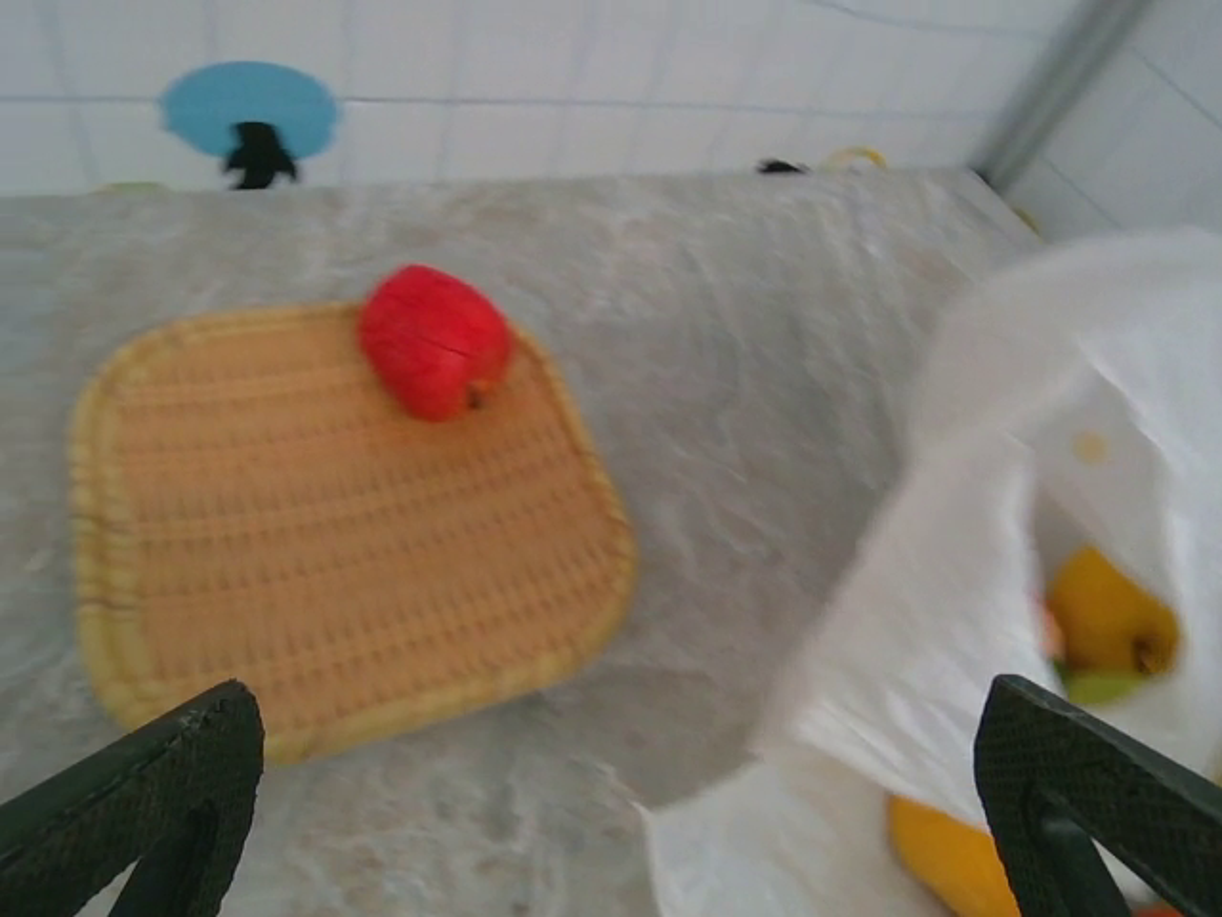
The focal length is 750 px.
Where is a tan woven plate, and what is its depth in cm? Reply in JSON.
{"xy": [287, 535], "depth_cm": 28.9}
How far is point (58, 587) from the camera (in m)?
0.267
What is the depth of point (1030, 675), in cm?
14.8
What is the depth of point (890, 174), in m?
0.619
